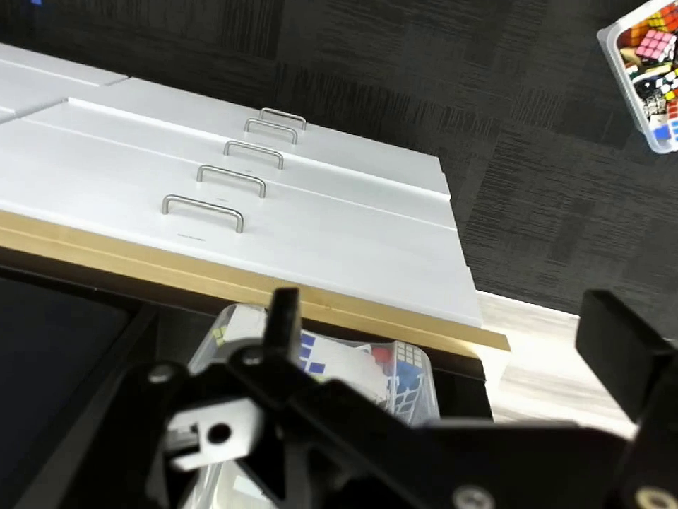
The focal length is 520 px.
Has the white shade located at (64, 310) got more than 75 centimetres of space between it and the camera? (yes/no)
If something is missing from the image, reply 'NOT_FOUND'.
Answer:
NOT_FOUND
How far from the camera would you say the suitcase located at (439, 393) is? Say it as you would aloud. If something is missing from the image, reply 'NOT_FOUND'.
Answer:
NOT_FOUND
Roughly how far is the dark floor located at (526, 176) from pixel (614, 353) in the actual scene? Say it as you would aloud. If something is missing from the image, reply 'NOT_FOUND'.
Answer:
one hundred forty-three centimetres
